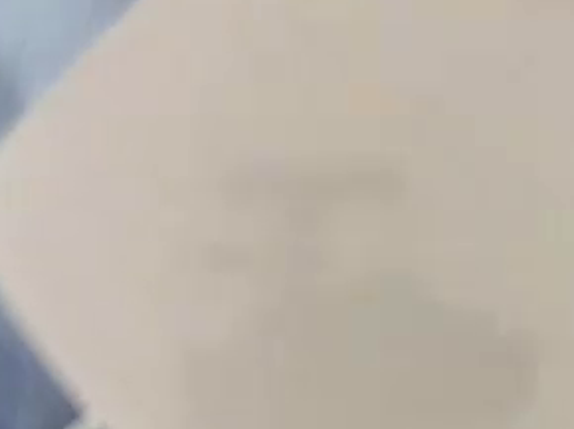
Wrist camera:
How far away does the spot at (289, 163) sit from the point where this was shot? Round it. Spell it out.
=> Thirty-three centimetres
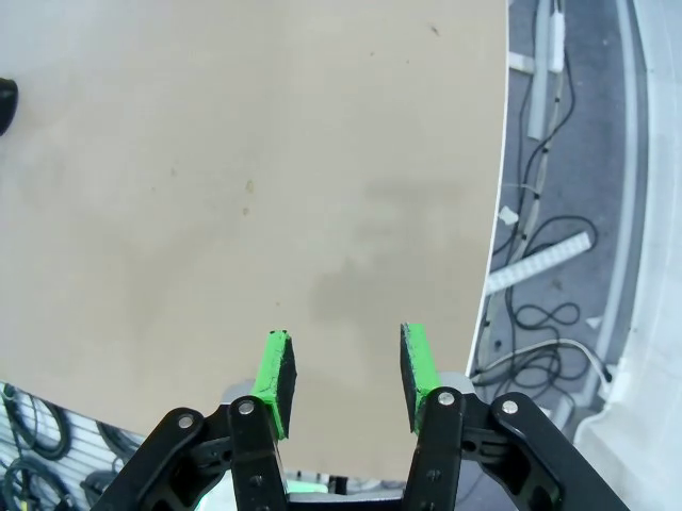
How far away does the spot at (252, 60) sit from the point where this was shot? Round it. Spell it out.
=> Thirty-two centimetres
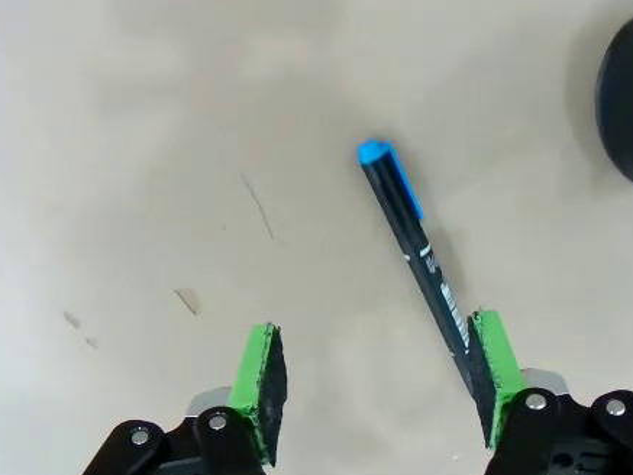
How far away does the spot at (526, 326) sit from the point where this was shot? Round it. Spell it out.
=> Twenty-two centimetres
